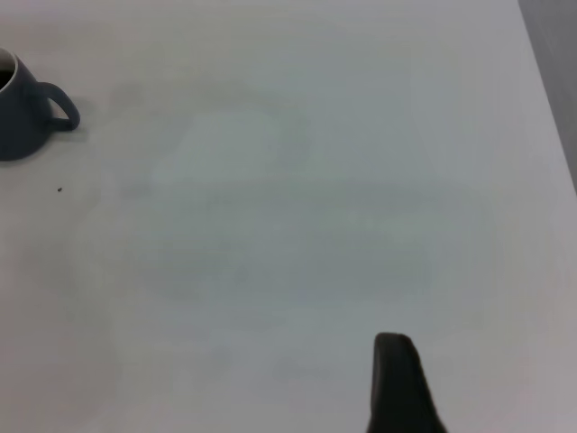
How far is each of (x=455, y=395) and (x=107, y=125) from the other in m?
0.429

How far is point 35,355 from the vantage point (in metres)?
0.467

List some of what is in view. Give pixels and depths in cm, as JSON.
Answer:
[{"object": "cup", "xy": [23, 113], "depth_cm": 53.4}]

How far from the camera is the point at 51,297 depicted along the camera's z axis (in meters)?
0.493

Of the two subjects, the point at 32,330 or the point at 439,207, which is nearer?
the point at 32,330

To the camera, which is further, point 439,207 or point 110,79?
point 110,79

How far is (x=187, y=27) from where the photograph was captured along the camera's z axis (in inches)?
25.87

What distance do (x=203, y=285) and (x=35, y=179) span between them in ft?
0.683

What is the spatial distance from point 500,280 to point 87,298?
0.374 meters

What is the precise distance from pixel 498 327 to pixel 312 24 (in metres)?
0.404

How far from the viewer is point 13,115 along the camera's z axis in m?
0.526

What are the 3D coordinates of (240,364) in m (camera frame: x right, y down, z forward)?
(-0.037, 0.122, 0.465)

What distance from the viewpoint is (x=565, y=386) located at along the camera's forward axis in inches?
18.13

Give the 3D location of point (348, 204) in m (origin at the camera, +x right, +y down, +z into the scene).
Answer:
(0.064, -0.017, 0.543)

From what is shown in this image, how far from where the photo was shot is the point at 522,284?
1.654 feet

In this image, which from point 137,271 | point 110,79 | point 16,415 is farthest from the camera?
point 110,79

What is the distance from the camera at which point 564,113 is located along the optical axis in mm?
901

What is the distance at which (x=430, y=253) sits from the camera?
1.698ft
